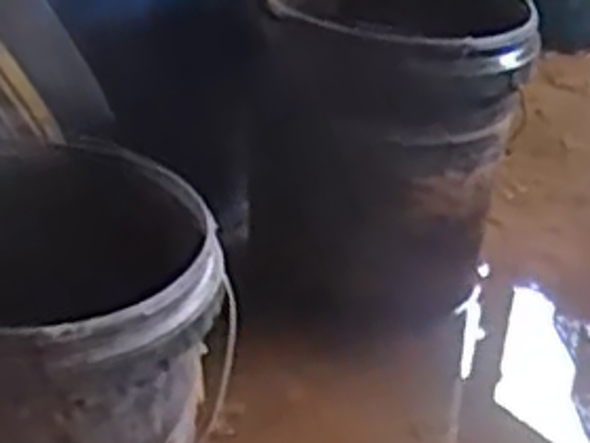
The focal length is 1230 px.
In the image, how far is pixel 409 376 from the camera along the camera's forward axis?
5.762 ft

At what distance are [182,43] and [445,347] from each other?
566 millimetres

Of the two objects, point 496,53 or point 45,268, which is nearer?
point 45,268

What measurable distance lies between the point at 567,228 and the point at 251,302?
2.516ft

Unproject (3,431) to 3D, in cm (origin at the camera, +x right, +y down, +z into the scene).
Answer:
(-21.8, 15.7, 95.9)

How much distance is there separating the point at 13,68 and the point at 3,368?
45.0 cm

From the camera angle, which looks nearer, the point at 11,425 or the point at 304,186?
the point at 11,425

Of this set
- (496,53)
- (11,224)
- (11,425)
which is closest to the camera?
(11,425)

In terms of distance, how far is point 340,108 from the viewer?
151.5 centimetres

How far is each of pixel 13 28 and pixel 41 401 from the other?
50.1 centimetres

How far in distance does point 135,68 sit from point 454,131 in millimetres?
440

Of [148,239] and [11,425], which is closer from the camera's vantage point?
[11,425]

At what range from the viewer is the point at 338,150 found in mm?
1535

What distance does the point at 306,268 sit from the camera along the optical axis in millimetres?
1594

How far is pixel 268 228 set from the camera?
5.236 ft

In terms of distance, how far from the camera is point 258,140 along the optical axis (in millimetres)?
1567

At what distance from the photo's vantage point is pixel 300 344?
1.647 m

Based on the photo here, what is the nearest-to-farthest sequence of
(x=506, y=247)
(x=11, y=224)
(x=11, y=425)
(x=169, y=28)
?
(x=11, y=425) < (x=11, y=224) < (x=169, y=28) < (x=506, y=247)

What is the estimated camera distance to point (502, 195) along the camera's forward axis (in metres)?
2.085

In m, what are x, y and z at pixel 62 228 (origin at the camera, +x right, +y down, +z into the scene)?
(-0.220, 0.006, 1.202)

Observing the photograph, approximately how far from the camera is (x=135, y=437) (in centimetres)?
103.1

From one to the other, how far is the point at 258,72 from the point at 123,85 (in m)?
0.207

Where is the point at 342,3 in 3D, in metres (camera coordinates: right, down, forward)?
(0.070, -0.322, 1.812)
